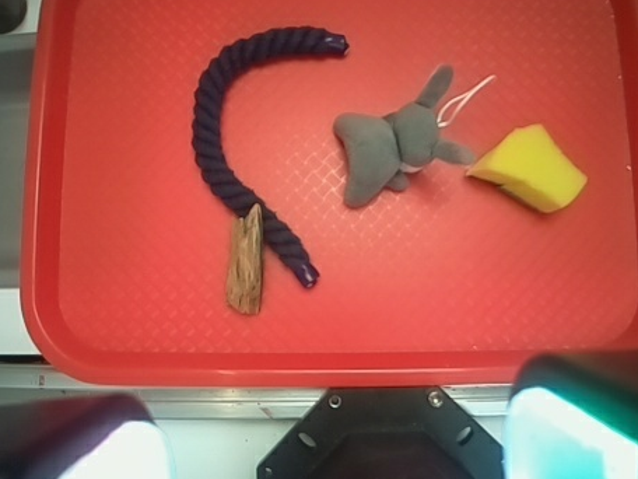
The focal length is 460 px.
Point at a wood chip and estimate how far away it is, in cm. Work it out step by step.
Location: (245, 262)
Edge pixels: (242, 314), (248, 213)
Apparent size = sqrt((248 - 242)^2 + (314 - 213)^2) = 101 px
Physical size ≈ 6.1 cm
Depth = focal length * physical size / apparent size = 460 * 6.1 / 101 = 27.8 cm
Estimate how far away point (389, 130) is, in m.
0.269
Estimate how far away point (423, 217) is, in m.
0.297
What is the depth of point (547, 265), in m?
0.297
